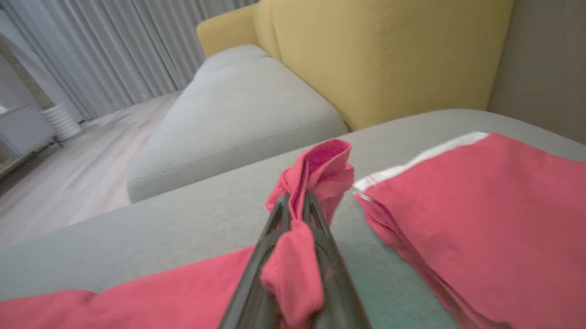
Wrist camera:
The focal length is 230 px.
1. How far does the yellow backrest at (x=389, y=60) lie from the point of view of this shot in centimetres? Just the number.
41.4
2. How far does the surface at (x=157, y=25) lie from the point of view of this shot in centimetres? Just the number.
270.1
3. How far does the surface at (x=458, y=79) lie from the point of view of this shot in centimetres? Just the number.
43.9
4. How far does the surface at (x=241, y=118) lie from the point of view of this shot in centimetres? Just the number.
55.7
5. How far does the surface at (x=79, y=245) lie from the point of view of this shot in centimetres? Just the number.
28.1
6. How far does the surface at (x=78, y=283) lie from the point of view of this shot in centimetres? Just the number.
22.0
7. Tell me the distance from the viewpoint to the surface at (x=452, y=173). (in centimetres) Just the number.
17.6
